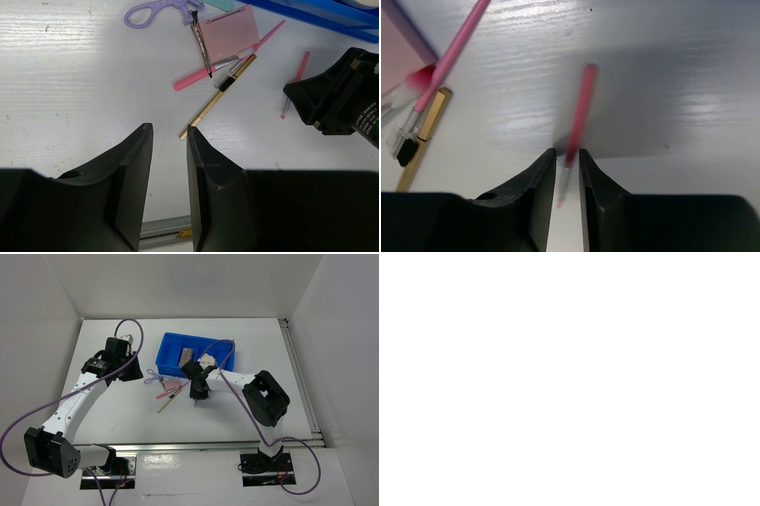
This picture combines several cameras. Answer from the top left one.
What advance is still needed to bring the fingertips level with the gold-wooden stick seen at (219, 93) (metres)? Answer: 0.142 m
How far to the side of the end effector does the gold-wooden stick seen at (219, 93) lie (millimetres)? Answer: 61 mm right
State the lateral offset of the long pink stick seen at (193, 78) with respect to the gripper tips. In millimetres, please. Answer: 24 mm right
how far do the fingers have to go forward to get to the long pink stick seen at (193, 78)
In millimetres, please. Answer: 146 mm
